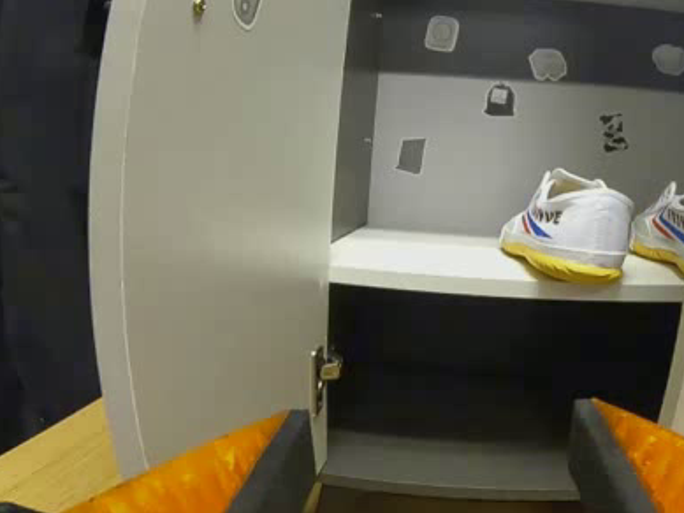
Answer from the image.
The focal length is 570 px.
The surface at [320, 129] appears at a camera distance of 386 mm.
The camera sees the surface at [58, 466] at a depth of 591 mm.
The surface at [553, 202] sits 414 mm from the camera.
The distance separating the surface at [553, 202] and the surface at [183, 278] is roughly 304 mm.
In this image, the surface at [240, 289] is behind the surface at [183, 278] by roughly 59 mm.
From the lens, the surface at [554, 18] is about 606 mm away.
